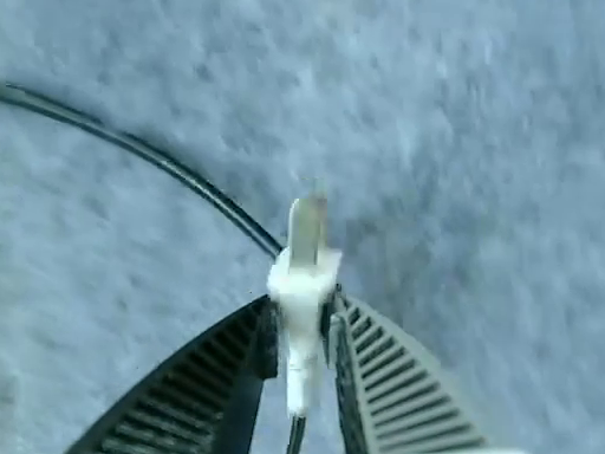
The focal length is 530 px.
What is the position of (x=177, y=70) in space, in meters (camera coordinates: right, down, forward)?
(-0.031, -0.039, 0.136)

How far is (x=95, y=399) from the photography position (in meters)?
0.174

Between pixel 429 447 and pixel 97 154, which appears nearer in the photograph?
pixel 429 447

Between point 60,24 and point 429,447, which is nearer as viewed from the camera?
point 429,447

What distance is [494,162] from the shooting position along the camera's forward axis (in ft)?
0.444

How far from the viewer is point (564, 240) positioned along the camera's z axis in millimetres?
140

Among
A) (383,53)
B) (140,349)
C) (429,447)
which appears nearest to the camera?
(429,447)

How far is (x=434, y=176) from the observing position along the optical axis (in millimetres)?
138

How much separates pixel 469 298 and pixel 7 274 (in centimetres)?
13.6

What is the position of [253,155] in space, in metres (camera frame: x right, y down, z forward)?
(-0.013, -0.019, 0.142)

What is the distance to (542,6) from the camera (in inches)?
4.82

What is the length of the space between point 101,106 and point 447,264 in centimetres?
10.1

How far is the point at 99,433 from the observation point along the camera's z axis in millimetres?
85

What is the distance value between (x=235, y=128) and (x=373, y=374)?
0.242 feet

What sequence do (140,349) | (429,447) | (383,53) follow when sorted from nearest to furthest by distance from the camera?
1. (429,447)
2. (383,53)
3. (140,349)

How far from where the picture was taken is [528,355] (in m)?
0.153

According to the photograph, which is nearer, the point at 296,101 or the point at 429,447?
the point at 429,447

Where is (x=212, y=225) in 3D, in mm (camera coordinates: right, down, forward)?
(-25, 0, 149)

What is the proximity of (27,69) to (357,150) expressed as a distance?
0.087m

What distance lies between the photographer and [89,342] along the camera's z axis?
0.167 m

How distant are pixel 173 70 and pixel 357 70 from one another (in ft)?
0.152

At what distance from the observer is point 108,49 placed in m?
0.136

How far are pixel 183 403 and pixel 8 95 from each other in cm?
9.7
